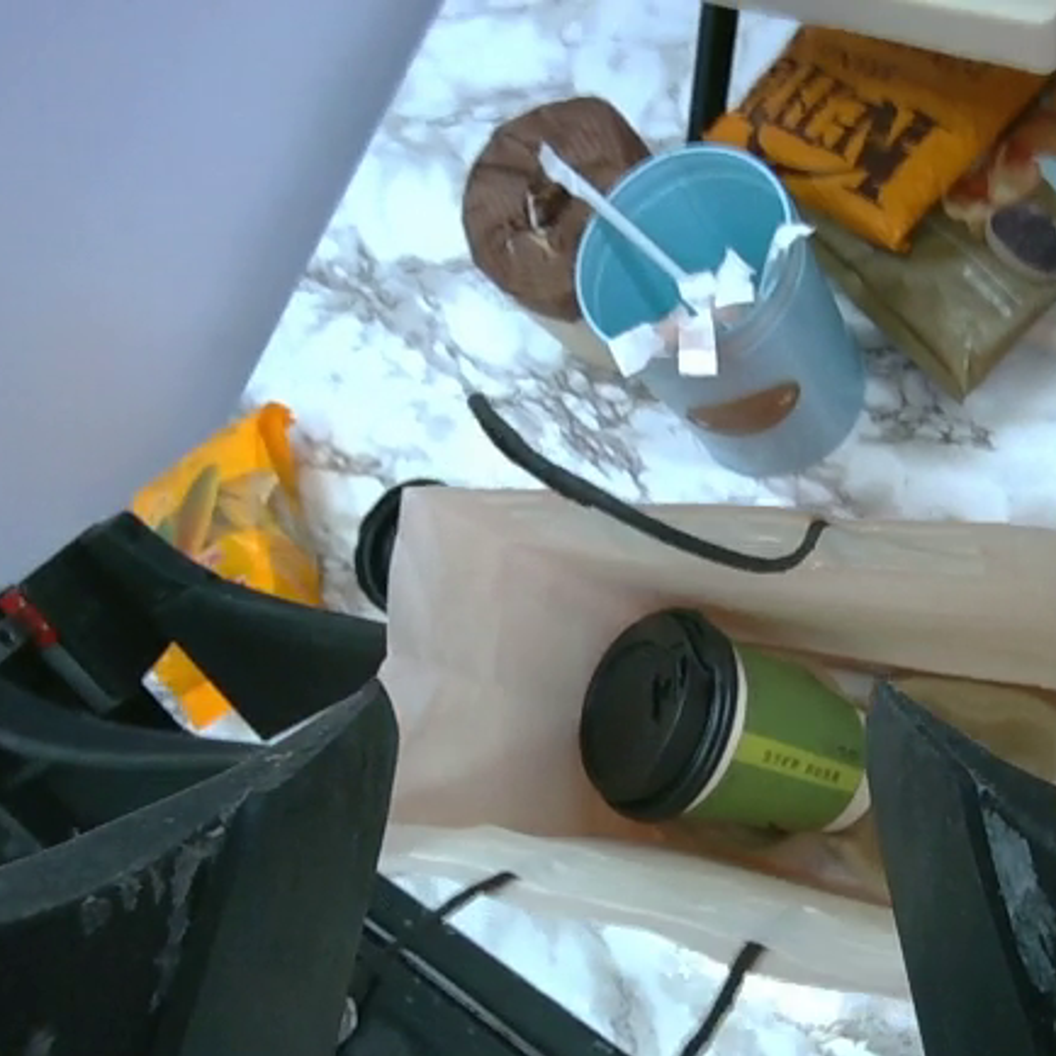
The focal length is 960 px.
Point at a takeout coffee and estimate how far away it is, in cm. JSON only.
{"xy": [704, 728], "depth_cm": 36.4}
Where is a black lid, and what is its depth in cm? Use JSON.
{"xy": [663, 687], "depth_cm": 38.7}
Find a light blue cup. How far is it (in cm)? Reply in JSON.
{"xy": [782, 402], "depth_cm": 47.1}
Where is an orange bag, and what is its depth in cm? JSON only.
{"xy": [867, 122], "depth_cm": 49.3}
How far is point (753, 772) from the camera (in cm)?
37.9
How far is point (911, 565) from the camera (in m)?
0.285
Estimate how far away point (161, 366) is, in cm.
71.8
